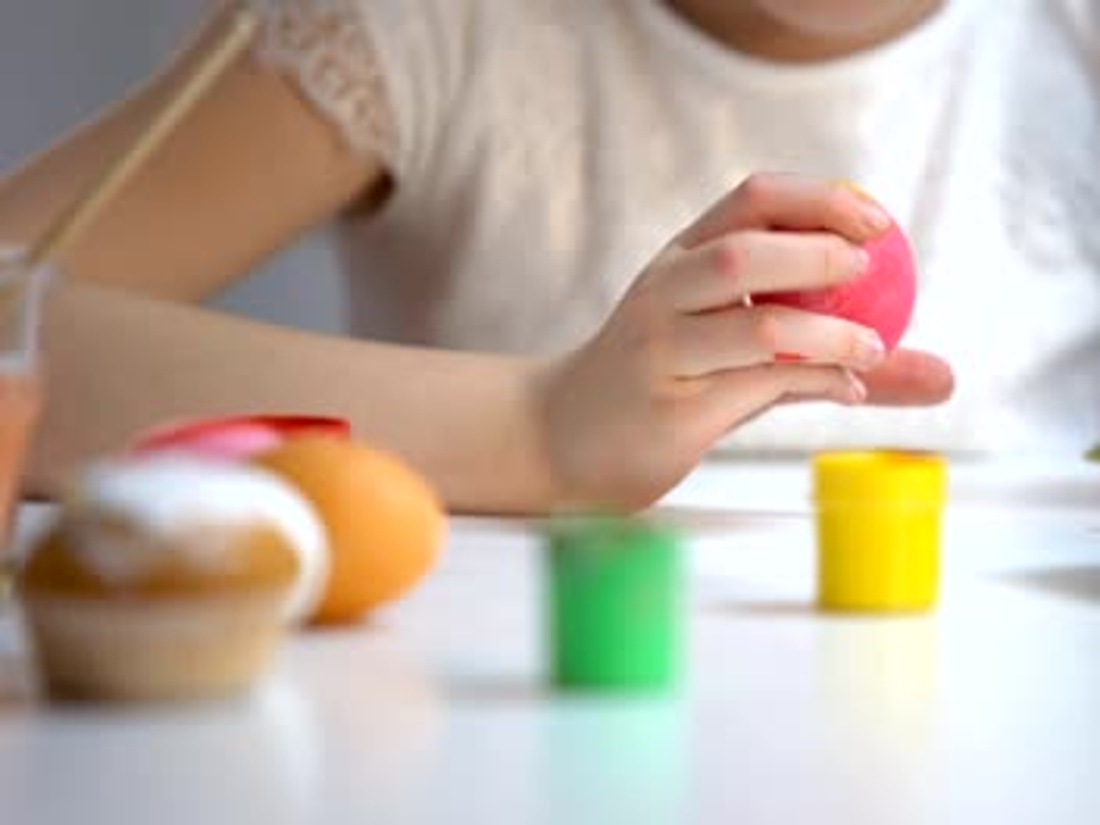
What depth would a depth sensor at the camera report for the cupcake? Round it. Around 73 cm.
Figure out whether the yellow paint jar seen at (879, 529) or pixel (64, 423) is nearer the camera. That would be the yellow paint jar seen at (879, 529).
Is pixel (535, 423) further away from the camera than the green paint jar seen at (614, 604)? Yes.
What distance separates the brown egg seen at (364, 520) from the camera? Round it. Roughly 82 cm.
Give me the depth of pixel (460, 435). Round it. 117 cm or so.
Say the depth of pixel (173, 635). Round it. About 73 cm.
If I drew a straight line from the brown egg seen at (364, 520) to the cupcake seen at (170, 579), how long would it be? Round it. I'd say 10 cm.
